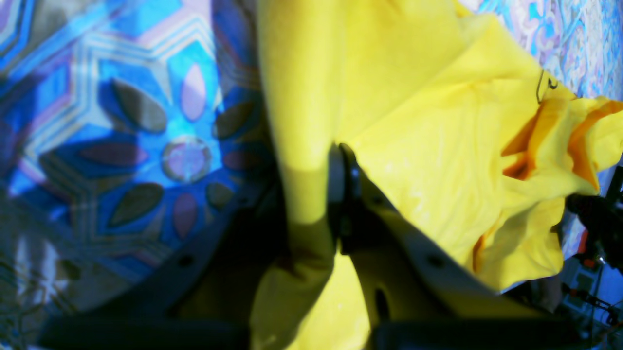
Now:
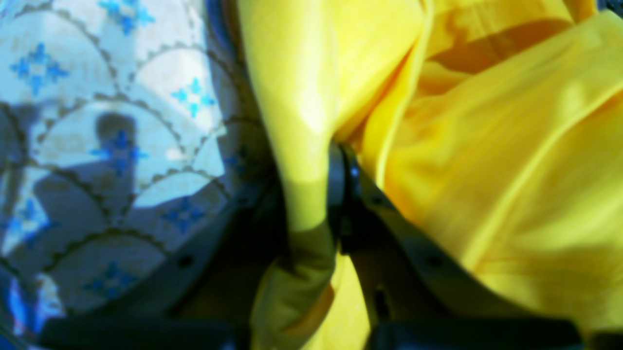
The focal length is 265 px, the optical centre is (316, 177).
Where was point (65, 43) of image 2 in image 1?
out of view
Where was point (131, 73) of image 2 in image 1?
out of view
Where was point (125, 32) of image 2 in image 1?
out of view
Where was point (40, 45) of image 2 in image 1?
out of view
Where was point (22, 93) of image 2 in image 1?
out of view
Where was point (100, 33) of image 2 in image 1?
out of view
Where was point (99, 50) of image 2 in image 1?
out of view
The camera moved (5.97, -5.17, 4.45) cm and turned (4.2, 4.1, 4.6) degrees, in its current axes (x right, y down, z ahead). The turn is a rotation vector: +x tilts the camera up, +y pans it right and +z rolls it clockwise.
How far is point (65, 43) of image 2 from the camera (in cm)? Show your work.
Match in image 1: out of view, so can't triangulate
Depth by eye ≈ 6.8 cm
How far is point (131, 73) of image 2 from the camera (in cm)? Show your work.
Match in image 1: out of view, so can't triangulate
Depth by eye ≈ 7.8 cm
